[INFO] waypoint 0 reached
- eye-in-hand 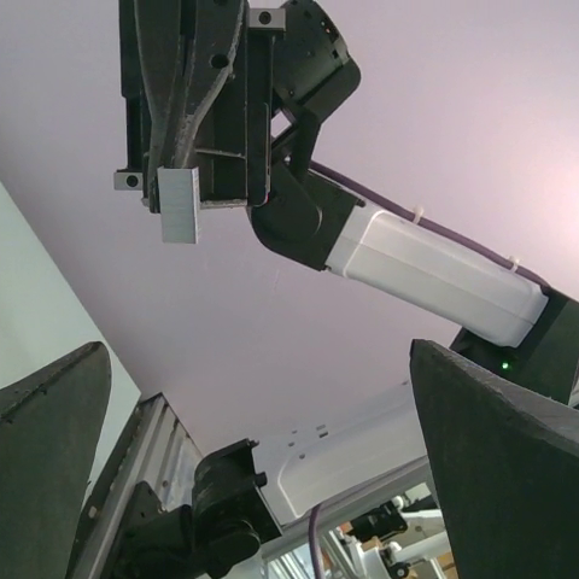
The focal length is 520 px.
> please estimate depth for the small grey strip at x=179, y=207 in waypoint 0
roughly 178 mm
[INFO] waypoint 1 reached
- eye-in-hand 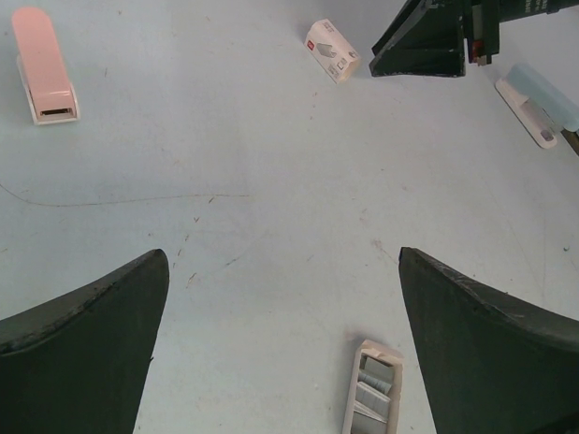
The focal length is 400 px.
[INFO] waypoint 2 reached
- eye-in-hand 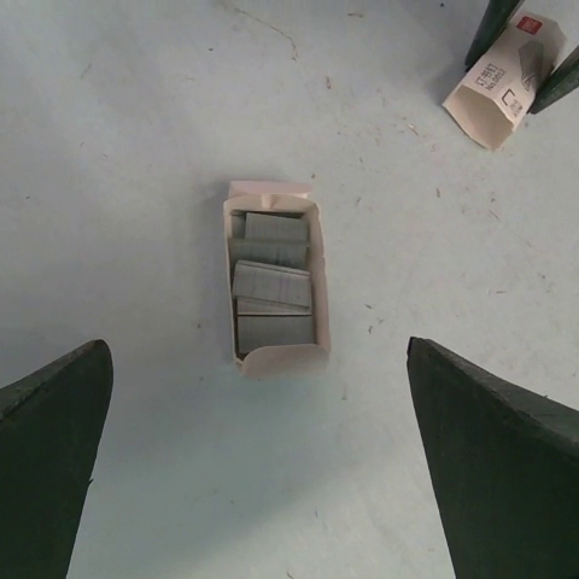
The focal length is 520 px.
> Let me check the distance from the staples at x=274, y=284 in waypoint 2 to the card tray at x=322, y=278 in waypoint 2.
roughly 18 mm
